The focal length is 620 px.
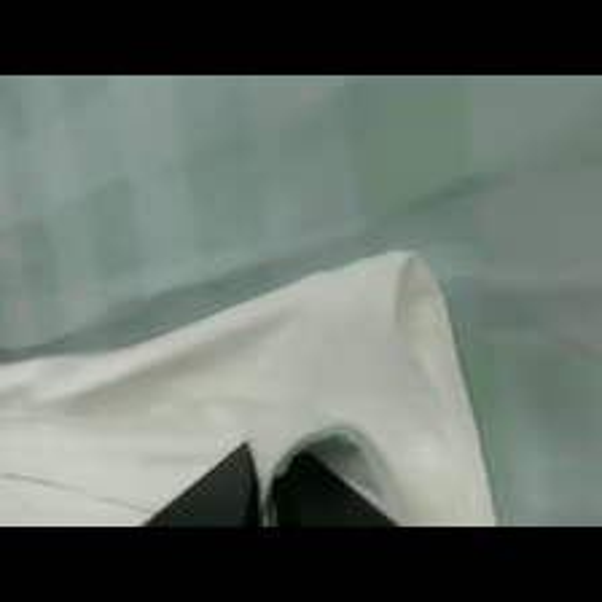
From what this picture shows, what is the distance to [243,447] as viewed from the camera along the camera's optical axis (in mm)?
185

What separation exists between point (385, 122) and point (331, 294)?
0.186 feet

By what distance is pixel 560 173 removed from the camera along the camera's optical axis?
15.1 centimetres

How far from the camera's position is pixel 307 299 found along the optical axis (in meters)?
0.21

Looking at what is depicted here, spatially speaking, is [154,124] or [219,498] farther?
[154,124]

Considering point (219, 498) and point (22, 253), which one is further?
point (22, 253)

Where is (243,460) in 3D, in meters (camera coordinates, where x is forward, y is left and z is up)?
(0.173, 0.005, -0.036)

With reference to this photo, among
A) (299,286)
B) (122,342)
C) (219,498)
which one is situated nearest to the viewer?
(219,498)

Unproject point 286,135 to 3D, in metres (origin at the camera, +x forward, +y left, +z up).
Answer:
(0.207, -0.008, 0.067)

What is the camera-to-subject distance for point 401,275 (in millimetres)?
187

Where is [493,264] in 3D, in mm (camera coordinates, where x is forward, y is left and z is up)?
(166, -62, 19)

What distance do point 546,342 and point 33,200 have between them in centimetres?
27.5

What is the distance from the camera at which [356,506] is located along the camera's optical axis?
0.465ft

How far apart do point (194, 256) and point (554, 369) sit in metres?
0.14

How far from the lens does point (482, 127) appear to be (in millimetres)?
162

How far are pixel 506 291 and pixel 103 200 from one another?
19.4 centimetres

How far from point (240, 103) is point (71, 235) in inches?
5.35

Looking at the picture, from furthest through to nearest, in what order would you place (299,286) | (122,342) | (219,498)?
(122,342), (299,286), (219,498)

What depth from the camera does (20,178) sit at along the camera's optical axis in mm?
342

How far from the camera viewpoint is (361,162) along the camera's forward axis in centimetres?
18.9

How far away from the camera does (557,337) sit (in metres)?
0.16

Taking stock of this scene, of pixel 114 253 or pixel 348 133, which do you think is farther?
pixel 114 253

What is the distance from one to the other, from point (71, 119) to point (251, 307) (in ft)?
0.47
